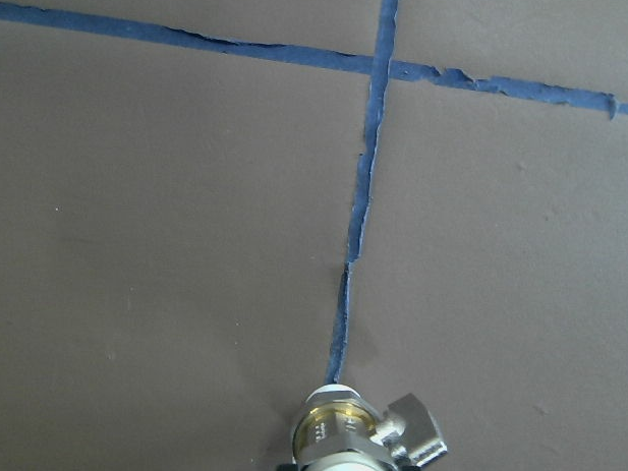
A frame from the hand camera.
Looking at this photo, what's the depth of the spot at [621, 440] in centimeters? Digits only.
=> 24.0
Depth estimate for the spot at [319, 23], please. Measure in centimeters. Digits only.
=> 25.2
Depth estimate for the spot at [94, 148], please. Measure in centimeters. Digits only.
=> 24.7
